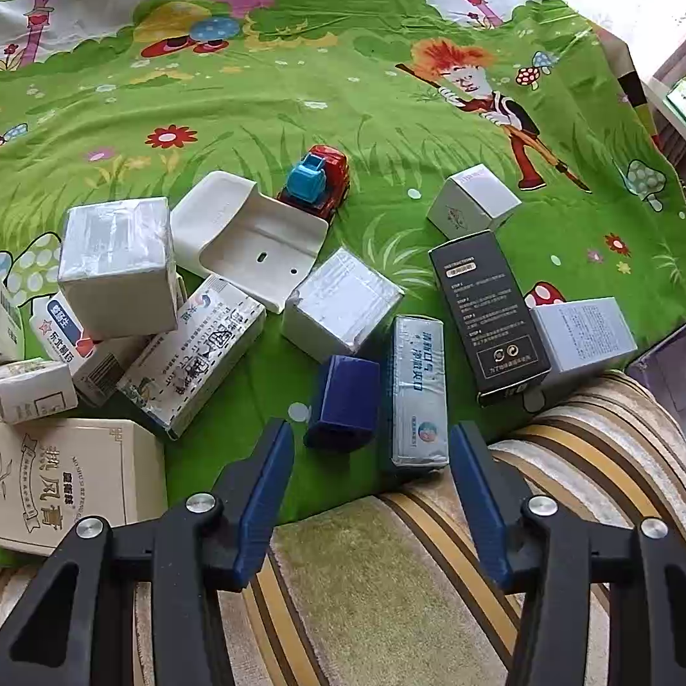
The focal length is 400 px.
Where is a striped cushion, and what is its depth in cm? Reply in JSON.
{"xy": [409, 587], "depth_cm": 11.2}
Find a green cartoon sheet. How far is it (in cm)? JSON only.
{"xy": [377, 92], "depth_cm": 33.9}
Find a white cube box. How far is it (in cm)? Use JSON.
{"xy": [473, 198], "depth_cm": 23.1}
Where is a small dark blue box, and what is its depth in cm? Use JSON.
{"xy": [345, 410], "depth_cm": 14.3}
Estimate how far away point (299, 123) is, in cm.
28.7
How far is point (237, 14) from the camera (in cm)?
33.7
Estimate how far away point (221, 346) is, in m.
0.166
